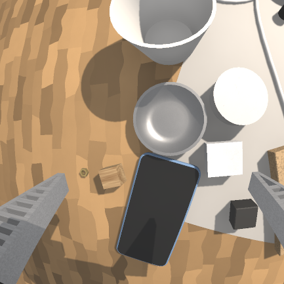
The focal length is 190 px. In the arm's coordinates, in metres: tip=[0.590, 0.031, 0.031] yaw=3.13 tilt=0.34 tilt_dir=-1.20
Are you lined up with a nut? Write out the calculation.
Nut: pixel (82, 171)
Going straight down, the gripper lands at: (171, 156)
Gap right in the picture ~ -0.112 m
Gap up in the picture ~ -0.023 m
Picture right, in the arm's axes = (cos(yaw), sin(yaw)) = (cos(3.13), sin(3.13)) = (-1.000, 0.012)
Picture up, in the arm's axes = (-sin(yaw), cos(yaw)) = (-0.012, -1.000)
Move = gap right * picture right + gap up * picture up = -0.112 * (-1.000, 0.012) + (-0.023) * (-0.012, -1.000) = (0.112, 0.022) m
Target = tip + move = (0.590, 0.031) + (0.112, 0.022) = (0.702, 0.053) m
Length of the move = sqrt(0.112**2 + 0.022**2) = 0.114 m
Lined up (within 0.02 m)? 0.114 >= 0.02, so no
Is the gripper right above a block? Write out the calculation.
Block: pixel (223, 158)
Going straight down, the gripper lands at: (171, 156)
Gap right in the picture ~ 0.053 m
Gap up in the picture ~ 0.001 m
Picture right, in the arm's axes = (cos(yaw), sin(yaw)) = (cos(3.13), sin(3.13)) = (-1.000, 0.012)
Picture up, in the arm's axes = (-sin(yaw), cos(yaw)) = (-0.012, -1.000)
Move = gap right * picture right + gap up * picture up = 0.053 * (-1.000, 0.012) + 0.001 * (-0.012, -1.000) = (-0.053, 0.000) m
Target = tip + move = (0.590, 0.031) + (-0.053, 0.000) = (0.537, 0.031) m
Length of the move = sqrt((-0.053)**2 + 0.000**2) = 0.053 m
Lined up (within 0.02 m)? 0.053 >= 0.02, so no
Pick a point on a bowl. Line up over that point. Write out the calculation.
Bowl: pixel (170, 119)
Going straight down, the gripper lands at: (171, 156)
Gap right in the picture ~ -0.001 m
Gap up in the picture ~ 0.041 m
Picture right, in the arm's axes = (cos(yaw), sin(yaw)) = (cos(3.13), sin(3.13)) = (-1.000, 0.012)
Picture up, in the arm's axes = (-sin(yaw), cos(yaw)) = (-0.012, -1.000)
Move = gap right * picture right + gap up * picture up = -0.001 * (-1.000, 0.012) + 0.041 * (-0.012, -1.000) = (0.001, -0.041) m
Target = tip + move = (0.590, 0.031) + (0.001, -0.041) = (0.591, -0.010) m
Length of the move = sqrt(0.001**2 + (-0.041)**2) = 0.041 m
Lined up already (within 0.02 m)? 0.041 >= 0.02, so no
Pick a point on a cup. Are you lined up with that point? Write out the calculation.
Cup: pixel (163, 14)
Going straight down, the gripper lands at: (171, 156)
Gap right in the picture ~ -0.006 m
Gap up in the picture ~ 0.165 m
Picture right, in the arm's axes = (cos(yaw), sin(yaw)) = (cos(3.13), sin(3.13)) = (-1.000, 0.012)
Picture up, in the arm's axes = (-sin(yaw), cos(yaw)) = (-0.012, -1.000)
Move = gap right * picture right + gap up * picture up = -0.006 * (-1.000, 0.012) + 0.165 * (-0.012, -1.000) = (0.004, -0.165) m
Target = tip + move = (0.590, 0.031) + (0.004, -0.165) = (0.594, -0.134) m
Length of the move = sqrt(0.004**2 + (-0.165)**2) = 0.165 m
Lined up (within 0.02 m)? 0.165 >= 0.02, so no
